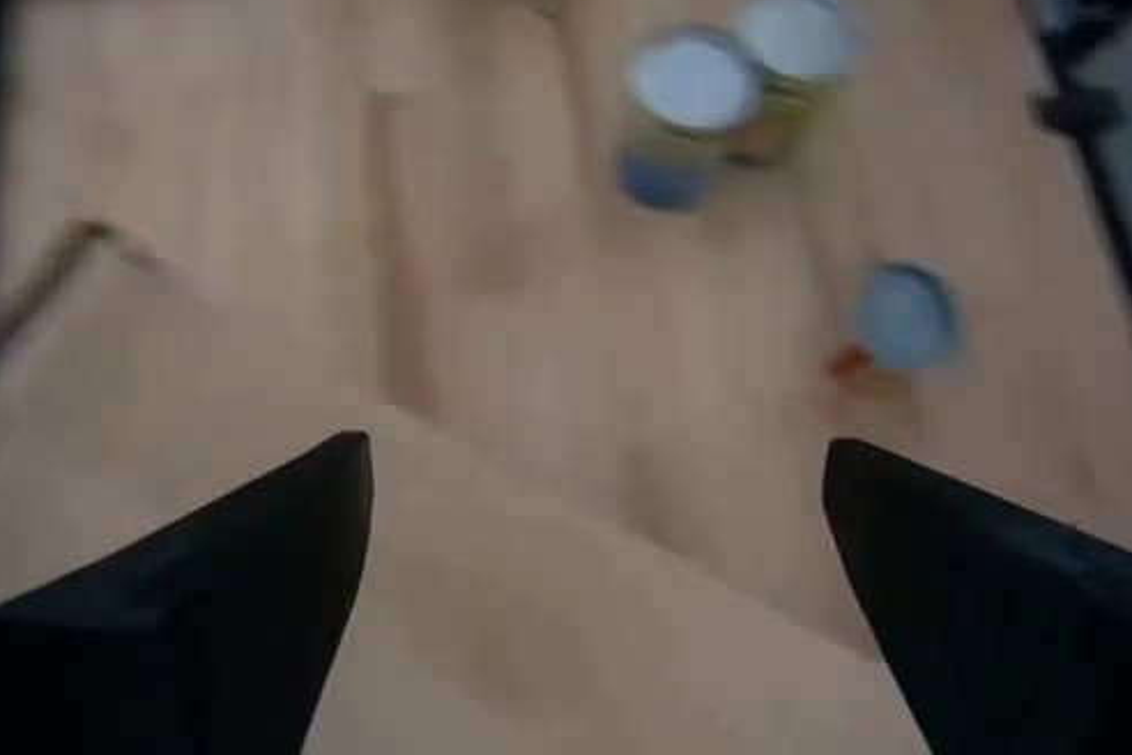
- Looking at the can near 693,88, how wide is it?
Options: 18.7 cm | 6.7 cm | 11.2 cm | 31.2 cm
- 6.7 cm
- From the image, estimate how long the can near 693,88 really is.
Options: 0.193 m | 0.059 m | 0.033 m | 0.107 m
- 0.107 m
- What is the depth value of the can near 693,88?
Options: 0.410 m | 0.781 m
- 0.410 m
